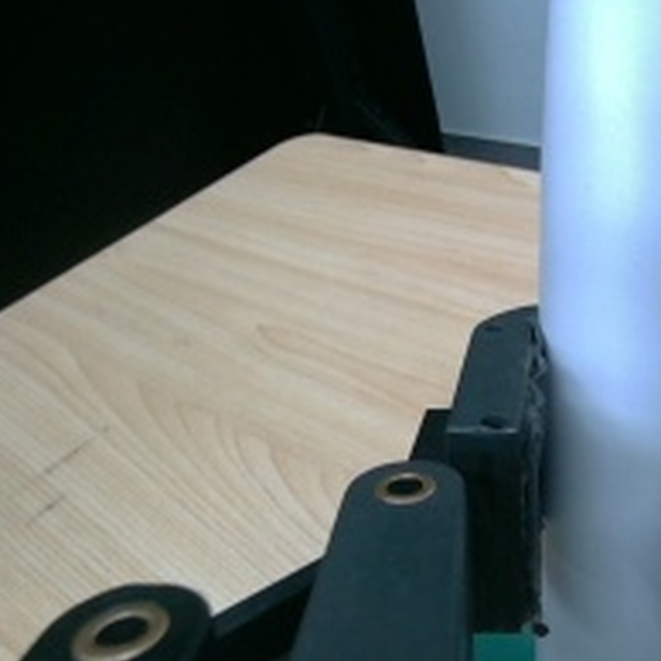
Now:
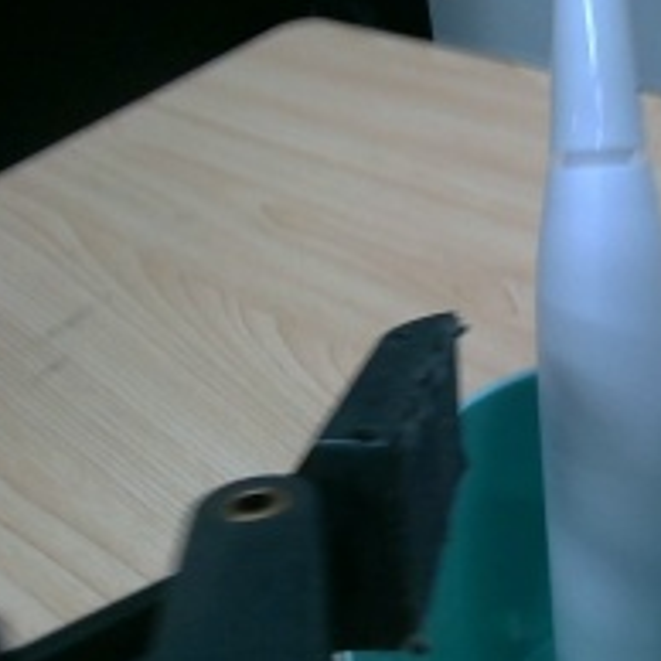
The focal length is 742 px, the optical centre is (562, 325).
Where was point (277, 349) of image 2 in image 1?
[270, 478]
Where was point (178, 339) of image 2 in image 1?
[173, 471]
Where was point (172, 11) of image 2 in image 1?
[186, 121]
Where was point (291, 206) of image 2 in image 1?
[287, 324]
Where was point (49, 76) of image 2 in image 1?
[69, 190]
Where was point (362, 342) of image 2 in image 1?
[354, 467]
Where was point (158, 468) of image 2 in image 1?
hidden
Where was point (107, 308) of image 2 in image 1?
[104, 440]
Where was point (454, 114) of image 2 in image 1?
[447, 221]
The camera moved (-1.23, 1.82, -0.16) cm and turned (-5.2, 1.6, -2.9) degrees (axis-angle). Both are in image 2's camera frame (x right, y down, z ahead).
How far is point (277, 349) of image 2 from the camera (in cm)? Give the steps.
In image 1: (270, 478)
Lens distortion: small
Corrected for the turn = (270, 478) rotated by (5.2, -1.6, 2.9) degrees = (244, 395)
Disparity in y = 395 - 349 = 46 px
Pixels from centre = 395 - 325 = 70 px
Depth = (focal length * move down - pixels from centre * move ahead) / disparity = (742 * 1.82 - 70 * (-0.16)) / 46 = (1350.44 - (-11.2)) / 46 = 1361.64 / 46 = 29.6 cm
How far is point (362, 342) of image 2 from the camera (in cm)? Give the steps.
In image 1: (354, 467)
Lens distortion: small
Corrected for the turn = (354, 467) rotated by (5.2, -1.6, 2.9) degrees = (329, 388)
Disparity in y = 388 - 342 = 46 px
Pixels from centre = 388 - 325 = 63 px
Depth = (focal length * move down - pixels from centre * move ahead) / disparity = (742 * 1.82 - 63 * (-0.16)) / 46 = (1350.44 - (-10.08)) / 46 = 1360.52 / 46 = 29.6 cm
